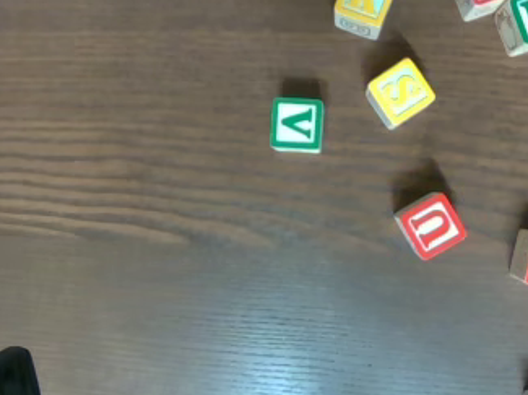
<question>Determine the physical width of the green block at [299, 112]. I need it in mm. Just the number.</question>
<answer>30</answer>
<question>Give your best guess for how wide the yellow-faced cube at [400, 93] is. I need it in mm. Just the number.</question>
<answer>34</answer>
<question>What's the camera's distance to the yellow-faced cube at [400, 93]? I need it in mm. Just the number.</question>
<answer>312</answer>
